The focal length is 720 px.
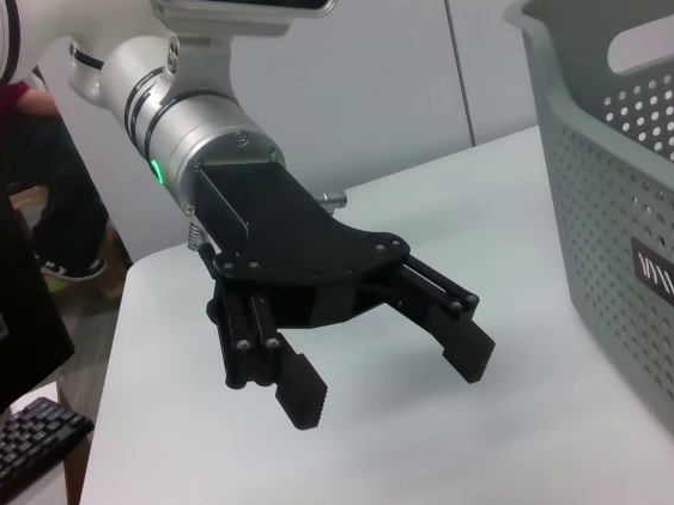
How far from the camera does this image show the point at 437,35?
0.722 m

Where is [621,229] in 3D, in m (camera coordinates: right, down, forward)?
(0.129, -0.011, 0.330)

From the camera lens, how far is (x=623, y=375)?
391 millimetres

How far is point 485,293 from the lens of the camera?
50.4cm

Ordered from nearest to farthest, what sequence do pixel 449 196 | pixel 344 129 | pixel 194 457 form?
pixel 194 457, pixel 449 196, pixel 344 129

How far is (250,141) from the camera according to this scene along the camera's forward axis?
1.245 ft

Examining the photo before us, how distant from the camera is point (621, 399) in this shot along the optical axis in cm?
38.4

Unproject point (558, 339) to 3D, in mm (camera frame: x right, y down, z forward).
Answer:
(134, 53, 440)

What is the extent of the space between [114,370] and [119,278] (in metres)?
1.962

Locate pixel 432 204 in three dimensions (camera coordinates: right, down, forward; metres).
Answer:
(0.086, -0.044, 0.651)

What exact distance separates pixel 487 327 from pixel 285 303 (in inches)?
8.17

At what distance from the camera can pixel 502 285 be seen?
0.507 m

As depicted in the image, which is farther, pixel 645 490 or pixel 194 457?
pixel 194 457

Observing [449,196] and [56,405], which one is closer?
[449,196]

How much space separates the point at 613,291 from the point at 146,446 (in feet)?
0.986

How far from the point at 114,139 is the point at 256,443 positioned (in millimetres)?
410

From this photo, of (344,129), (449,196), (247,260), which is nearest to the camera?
(247,260)

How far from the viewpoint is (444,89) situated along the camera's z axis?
746mm

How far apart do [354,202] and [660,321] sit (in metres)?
0.412

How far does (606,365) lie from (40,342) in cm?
62.2

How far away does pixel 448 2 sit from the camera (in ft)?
2.334

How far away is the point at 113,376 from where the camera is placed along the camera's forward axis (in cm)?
55.7
